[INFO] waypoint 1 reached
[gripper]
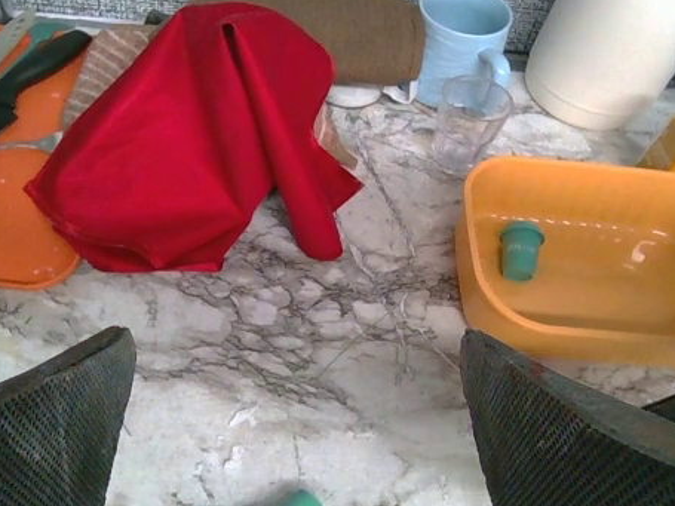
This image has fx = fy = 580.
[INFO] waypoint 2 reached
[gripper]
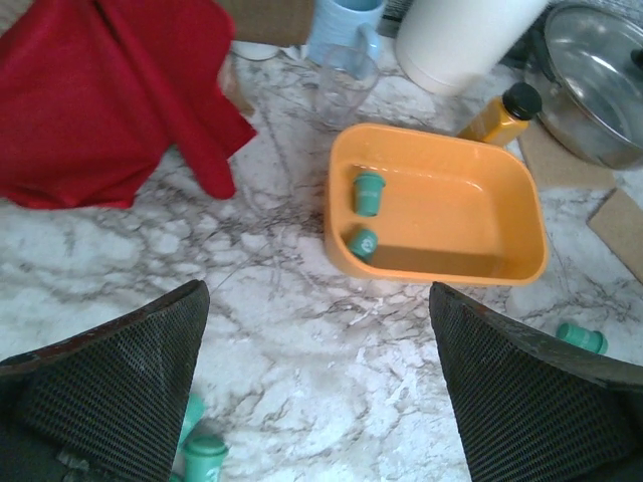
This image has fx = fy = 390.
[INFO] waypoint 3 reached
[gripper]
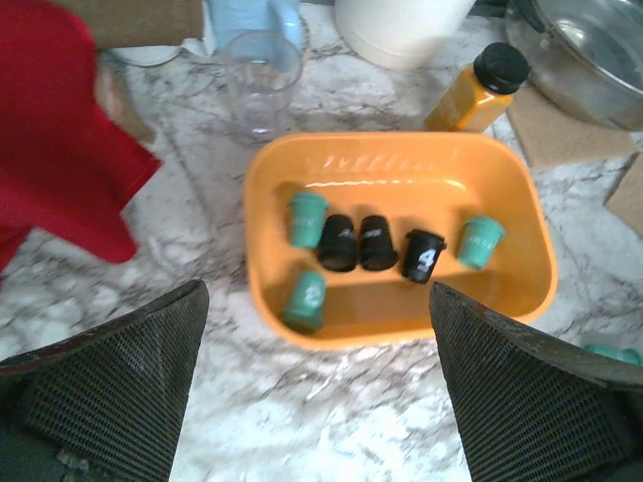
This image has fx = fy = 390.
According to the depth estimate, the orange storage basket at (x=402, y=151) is 33.9 cm from the camera.
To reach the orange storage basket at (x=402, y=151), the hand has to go right.
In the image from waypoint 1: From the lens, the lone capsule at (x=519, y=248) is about 46.6 cm away.
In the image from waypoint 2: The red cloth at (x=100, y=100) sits 30.8 cm from the gripper's fingertips.
